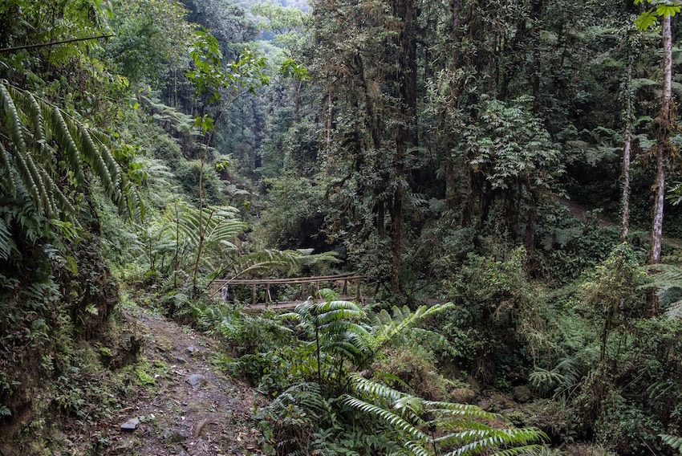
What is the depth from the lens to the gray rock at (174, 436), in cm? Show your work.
Opposite edges: (162, 435), (187, 437)
Physical size across the view ≈ 23.1 cm
Size in the image = √((187 - 162)² + (437 - 435)²) = 25 px
Focal length ≈ 430 px
Depth = focal length · physical size / size in the image = 430 · 23.1 / 25 = 397.3 cm
